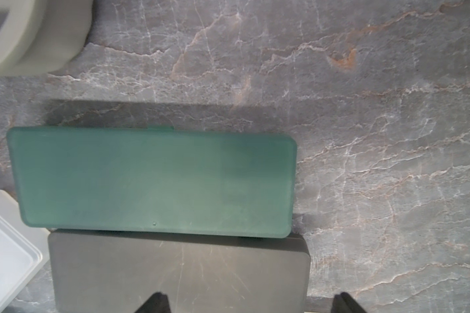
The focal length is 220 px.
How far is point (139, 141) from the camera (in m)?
0.144
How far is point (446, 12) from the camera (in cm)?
15.0
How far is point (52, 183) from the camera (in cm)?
15.0
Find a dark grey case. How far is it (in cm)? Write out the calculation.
Position in the image: (232, 281)
Endpoints: (52, 278), (307, 284)
Size in the image = √((307 - 52)² + (284 - 278)²) = 255 px
Actual size ≈ 18.9 cm
Depth = focal length · actual size / size in the image = 220 · 18.9 / 255 = 16.3 cm
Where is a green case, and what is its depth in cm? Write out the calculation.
Position in the image: (170, 181)
Endpoints: (13, 174), (293, 186)
Size in the image = √((293 - 13)² + (186 - 174)²) = 280 px
Actual size ≈ 18.8 cm
Depth = focal length · actual size / size in the image = 220 · 18.8 / 280 = 14.8 cm
